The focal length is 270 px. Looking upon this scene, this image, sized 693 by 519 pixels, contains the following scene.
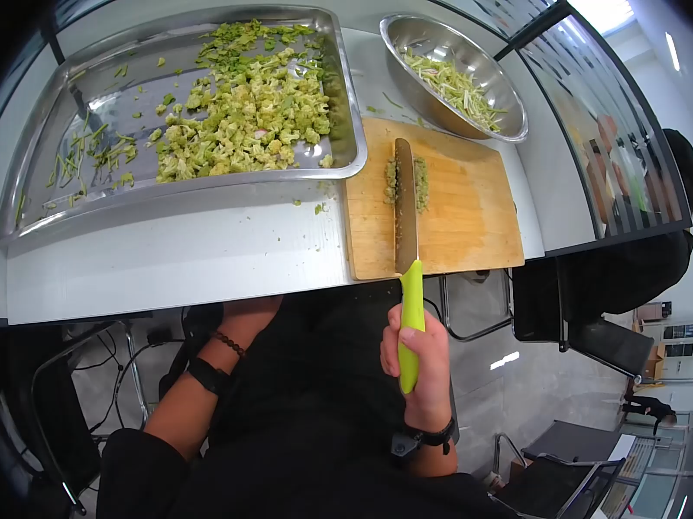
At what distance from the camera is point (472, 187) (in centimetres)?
36.9

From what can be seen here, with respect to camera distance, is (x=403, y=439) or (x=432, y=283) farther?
(x=432, y=283)

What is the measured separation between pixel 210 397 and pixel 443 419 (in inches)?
11.80

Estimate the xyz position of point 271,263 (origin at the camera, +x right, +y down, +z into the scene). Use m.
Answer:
(-0.080, 0.003, 0.278)

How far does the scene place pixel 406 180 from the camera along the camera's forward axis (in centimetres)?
29.4

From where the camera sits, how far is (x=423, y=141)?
1.158ft

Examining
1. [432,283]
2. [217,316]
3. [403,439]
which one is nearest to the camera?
[403,439]

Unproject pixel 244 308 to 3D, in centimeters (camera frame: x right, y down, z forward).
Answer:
(-15.8, 7.4, 38.4)

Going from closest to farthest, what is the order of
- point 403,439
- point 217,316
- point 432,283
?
point 403,439 < point 217,316 < point 432,283

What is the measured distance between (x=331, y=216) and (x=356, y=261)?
63mm

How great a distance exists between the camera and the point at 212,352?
0.326m

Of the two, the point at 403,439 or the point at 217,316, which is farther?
the point at 217,316

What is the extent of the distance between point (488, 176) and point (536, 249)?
218 millimetres

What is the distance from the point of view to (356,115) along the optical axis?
290mm

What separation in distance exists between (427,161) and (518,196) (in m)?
0.296

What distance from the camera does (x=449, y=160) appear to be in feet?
1.186

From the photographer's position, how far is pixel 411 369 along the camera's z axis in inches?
9.37

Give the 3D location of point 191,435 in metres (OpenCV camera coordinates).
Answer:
(-0.230, 0.248, 0.274)

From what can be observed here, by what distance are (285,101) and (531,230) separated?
52.5 cm

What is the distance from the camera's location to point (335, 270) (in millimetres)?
298

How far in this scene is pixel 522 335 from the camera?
2.708 ft

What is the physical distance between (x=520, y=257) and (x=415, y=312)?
26.9cm
